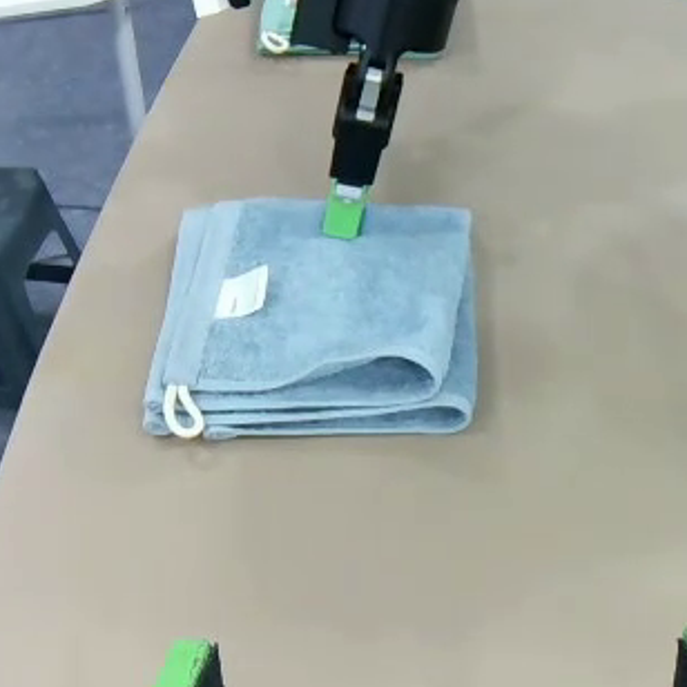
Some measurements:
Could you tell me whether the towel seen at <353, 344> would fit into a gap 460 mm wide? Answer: yes
